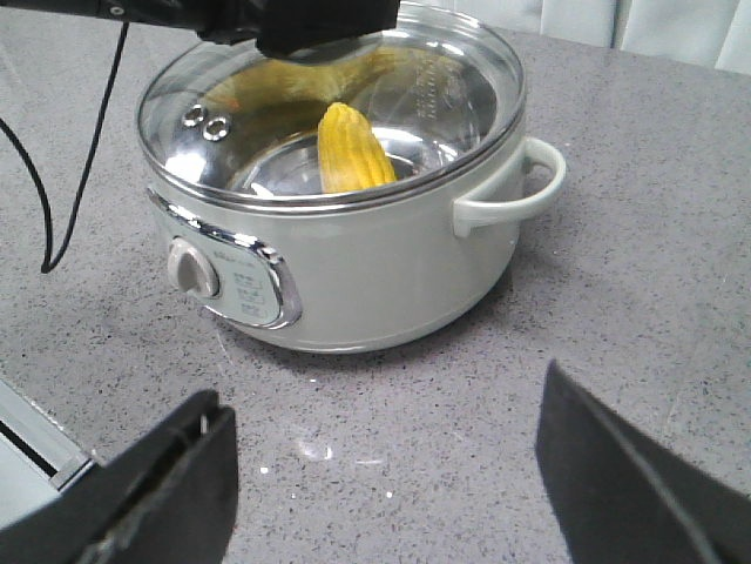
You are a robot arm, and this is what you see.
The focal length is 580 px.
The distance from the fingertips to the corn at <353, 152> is twenty-nine centimetres.
